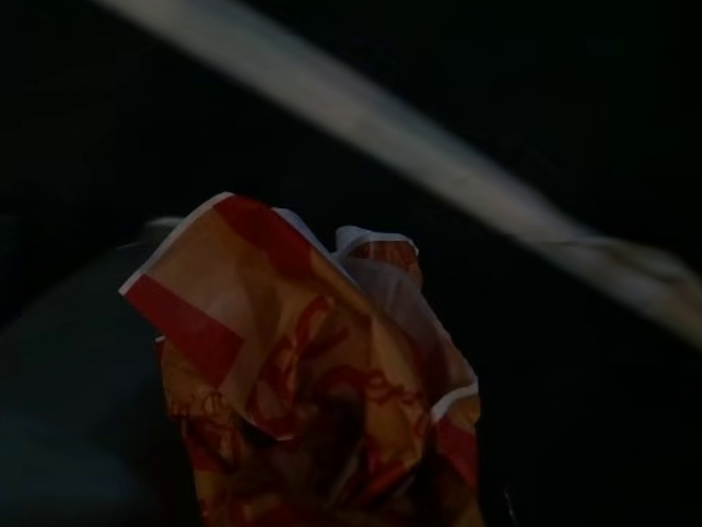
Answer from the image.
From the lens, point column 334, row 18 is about 59 centimeters away.
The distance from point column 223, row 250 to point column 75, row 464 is 10 centimeters.
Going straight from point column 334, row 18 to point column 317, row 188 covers 16 centimeters.
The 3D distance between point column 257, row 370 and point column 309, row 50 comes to 56 centimeters.
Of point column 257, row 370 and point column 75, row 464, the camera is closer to point column 257, row 370.
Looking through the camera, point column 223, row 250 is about 8 centimeters away.
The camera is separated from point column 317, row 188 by 61 centimeters.
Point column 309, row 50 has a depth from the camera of 59 centimeters.
